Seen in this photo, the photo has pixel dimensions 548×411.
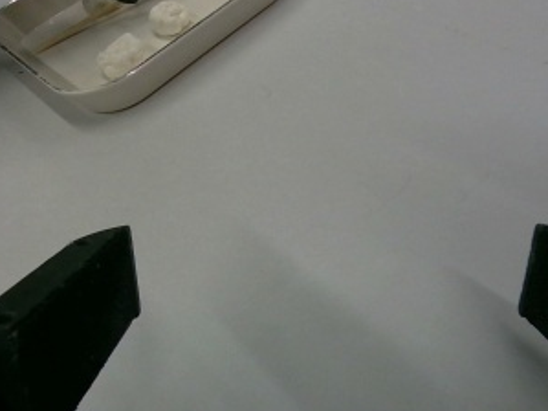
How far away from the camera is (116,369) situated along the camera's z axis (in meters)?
0.119

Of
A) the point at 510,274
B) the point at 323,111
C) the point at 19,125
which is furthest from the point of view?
the point at 19,125

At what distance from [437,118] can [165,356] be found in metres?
0.126

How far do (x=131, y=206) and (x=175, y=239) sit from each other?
2.8 centimetres

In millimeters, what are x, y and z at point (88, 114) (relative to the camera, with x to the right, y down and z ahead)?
(-92, -45, 202)

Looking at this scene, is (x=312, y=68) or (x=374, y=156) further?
(x=312, y=68)

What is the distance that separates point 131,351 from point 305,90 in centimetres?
12.2

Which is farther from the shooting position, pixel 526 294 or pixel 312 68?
pixel 312 68

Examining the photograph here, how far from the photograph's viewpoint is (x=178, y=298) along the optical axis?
129 mm

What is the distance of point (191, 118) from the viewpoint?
18.2cm

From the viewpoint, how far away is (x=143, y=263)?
0.140 m

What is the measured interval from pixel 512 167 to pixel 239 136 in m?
0.102

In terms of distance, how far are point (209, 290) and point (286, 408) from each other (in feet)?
0.141

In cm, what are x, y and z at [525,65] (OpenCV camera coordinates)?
(10.0, -5.6, 15.4)

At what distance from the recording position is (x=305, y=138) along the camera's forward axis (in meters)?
0.158

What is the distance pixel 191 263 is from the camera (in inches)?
5.33

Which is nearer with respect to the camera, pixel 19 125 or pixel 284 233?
pixel 284 233

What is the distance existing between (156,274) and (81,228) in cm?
4.3

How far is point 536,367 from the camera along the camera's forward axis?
9.4 cm

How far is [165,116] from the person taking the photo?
186 millimetres

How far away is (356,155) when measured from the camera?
147mm

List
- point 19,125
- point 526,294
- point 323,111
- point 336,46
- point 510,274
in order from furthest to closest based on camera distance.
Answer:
point 19,125, point 336,46, point 323,111, point 510,274, point 526,294

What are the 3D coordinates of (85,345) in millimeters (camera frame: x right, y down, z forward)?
(-33, 24, 70)
